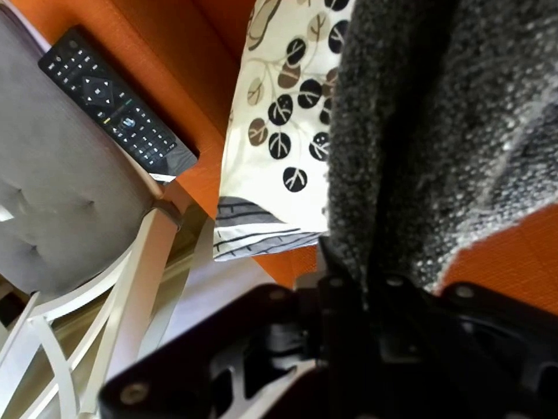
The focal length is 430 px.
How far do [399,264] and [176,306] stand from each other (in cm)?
73.9

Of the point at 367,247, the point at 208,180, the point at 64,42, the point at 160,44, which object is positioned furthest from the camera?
the point at 208,180

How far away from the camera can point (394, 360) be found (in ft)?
0.32

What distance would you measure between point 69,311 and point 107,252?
0.12 meters

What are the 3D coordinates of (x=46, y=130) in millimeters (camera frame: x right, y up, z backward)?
(-367, 124, -662)

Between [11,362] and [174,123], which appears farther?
[11,362]

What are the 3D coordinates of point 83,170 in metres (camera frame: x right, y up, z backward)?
(-0.321, 0.065, -0.692)

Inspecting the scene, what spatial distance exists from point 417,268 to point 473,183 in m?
0.03

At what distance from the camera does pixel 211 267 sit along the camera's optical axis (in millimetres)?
860

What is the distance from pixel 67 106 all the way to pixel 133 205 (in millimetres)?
184

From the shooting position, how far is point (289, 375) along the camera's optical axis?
0.396ft

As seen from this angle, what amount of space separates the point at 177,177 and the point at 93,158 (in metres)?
0.27

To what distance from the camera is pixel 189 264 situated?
915mm

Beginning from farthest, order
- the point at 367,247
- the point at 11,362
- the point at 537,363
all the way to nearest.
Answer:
the point at 11,362 → the point at 367,247 → the point at 537,363

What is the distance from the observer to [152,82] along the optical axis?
0.42 m

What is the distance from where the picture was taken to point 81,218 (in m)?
0.74

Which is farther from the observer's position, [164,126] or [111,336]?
[111,336]

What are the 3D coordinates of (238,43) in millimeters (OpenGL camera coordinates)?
(-57, 234, -601)

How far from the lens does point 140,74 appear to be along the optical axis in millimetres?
414

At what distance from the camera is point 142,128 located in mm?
419

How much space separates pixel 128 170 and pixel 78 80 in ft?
1.04

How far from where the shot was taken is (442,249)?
14.2cm

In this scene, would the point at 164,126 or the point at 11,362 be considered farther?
the point at 11,362
